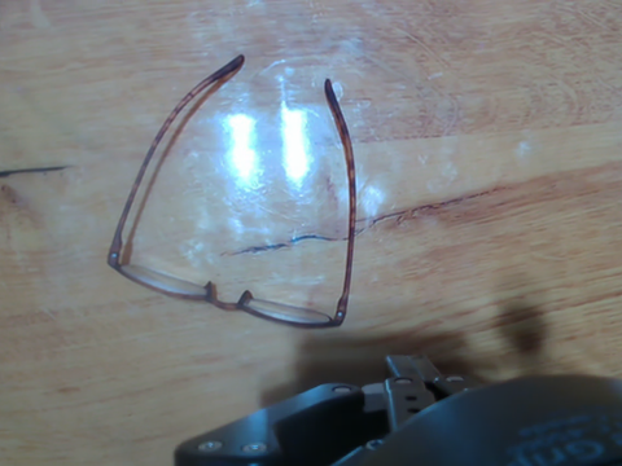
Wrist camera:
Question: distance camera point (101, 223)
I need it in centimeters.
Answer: Somewhere near 33.9 cm.

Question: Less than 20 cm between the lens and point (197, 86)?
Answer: no

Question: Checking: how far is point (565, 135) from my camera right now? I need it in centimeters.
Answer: It's roughly 34.5 cm from the lens.

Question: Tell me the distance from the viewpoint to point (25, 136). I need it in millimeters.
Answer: Estimated at 338 mm.

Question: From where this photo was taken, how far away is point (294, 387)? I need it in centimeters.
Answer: Around 34.1 cm.

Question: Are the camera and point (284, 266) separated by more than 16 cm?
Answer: yes

